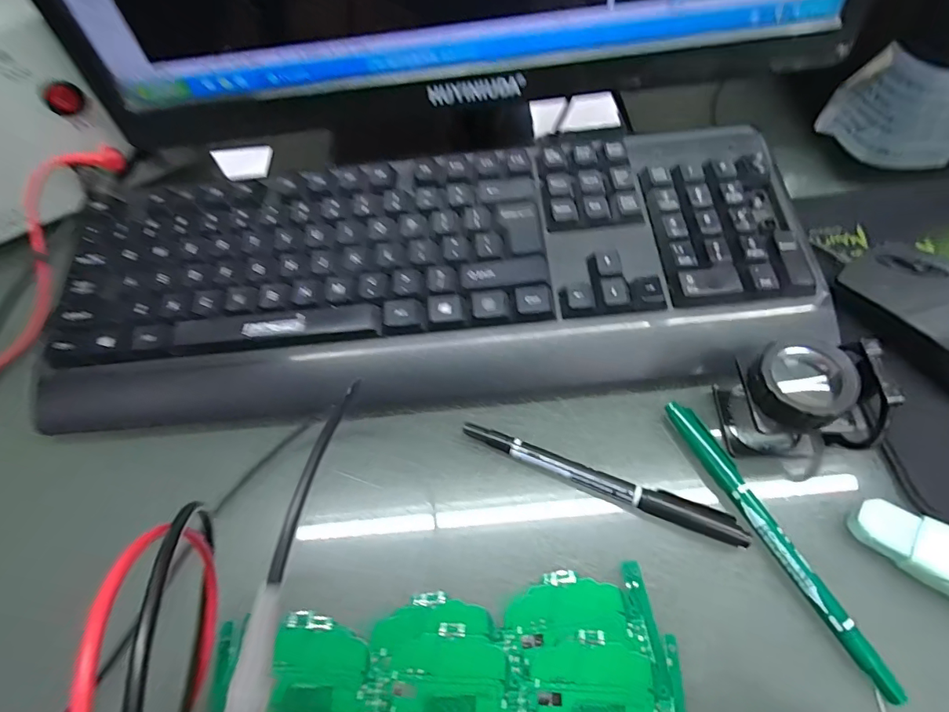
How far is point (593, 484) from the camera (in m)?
0.229
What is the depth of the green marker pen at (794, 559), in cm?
21.5
